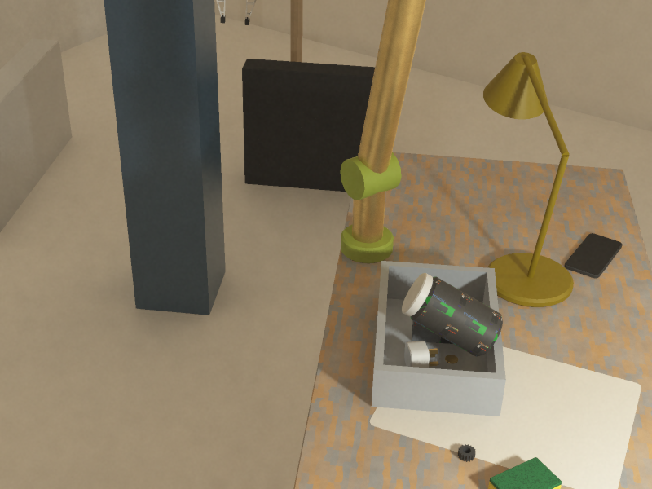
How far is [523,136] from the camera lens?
4.320m

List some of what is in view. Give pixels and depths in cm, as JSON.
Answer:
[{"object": "jar", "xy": [452, 314], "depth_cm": 151.2}, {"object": "phone", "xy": [593, 255], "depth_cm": 188.7}]

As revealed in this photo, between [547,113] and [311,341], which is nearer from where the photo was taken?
[547,113]

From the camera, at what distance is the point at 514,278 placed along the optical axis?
70.82 inches

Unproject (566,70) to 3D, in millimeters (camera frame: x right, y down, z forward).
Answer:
(1106, -802, 4490)

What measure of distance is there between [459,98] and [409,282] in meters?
3.048

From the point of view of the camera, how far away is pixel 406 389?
1.499 meters

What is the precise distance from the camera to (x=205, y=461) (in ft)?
8.628

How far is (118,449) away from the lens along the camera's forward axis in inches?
104.75

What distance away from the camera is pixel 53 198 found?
12.393 feet

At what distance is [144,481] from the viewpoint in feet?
8.419

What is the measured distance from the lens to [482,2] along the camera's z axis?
457.3 centimetres

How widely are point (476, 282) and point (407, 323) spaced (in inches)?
5.71

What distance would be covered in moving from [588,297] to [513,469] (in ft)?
1.652

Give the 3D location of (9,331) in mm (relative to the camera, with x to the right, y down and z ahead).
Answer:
(-1001, 275, 3082)

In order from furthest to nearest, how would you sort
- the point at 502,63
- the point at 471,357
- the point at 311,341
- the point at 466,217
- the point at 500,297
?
the point at 502,63
the point at 311,341
the point at 466,217
the point at 500,297
the point at 471,357

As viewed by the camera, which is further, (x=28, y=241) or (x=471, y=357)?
(x=28, y=241)

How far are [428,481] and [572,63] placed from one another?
134.57 inches
